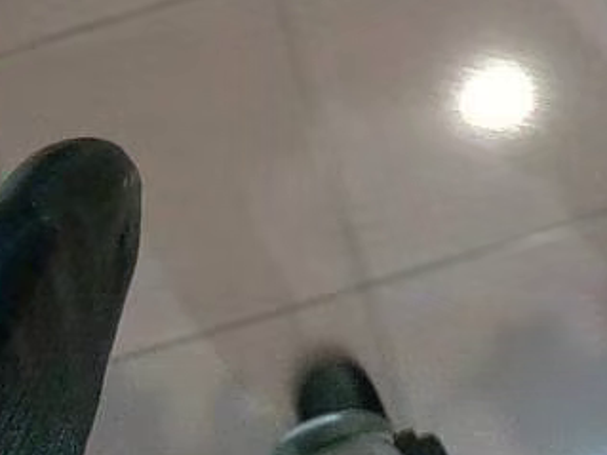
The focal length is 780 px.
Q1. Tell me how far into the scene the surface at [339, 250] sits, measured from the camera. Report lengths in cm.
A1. It's 66.7 cm away.

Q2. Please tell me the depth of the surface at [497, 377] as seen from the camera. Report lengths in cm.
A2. I'd estimate 65.6 cm.

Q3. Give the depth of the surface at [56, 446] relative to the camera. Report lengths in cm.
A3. I'd say 7.9 cm.

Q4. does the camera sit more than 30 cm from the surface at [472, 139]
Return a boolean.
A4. true

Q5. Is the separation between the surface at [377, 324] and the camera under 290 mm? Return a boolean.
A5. false

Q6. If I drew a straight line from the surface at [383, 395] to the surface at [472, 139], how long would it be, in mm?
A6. Approximately 229 mm.

